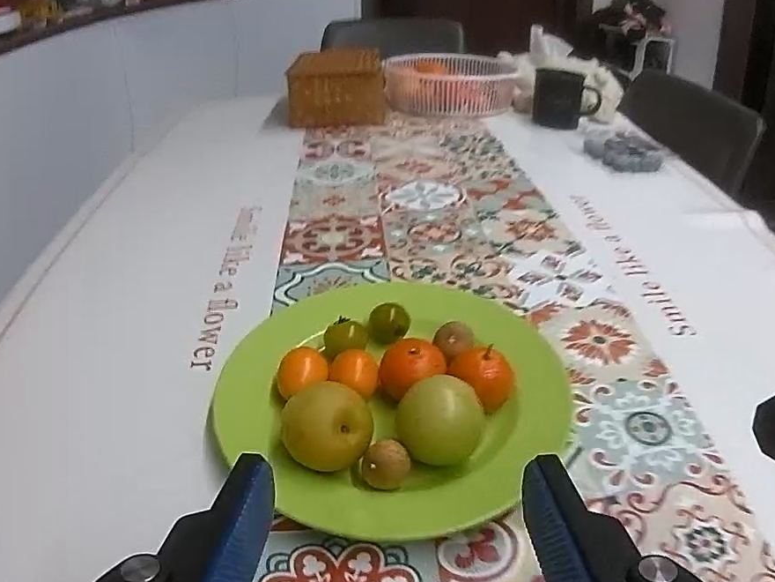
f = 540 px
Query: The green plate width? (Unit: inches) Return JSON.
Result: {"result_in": 8.4}
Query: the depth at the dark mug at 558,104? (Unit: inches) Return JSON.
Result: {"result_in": 32.2}
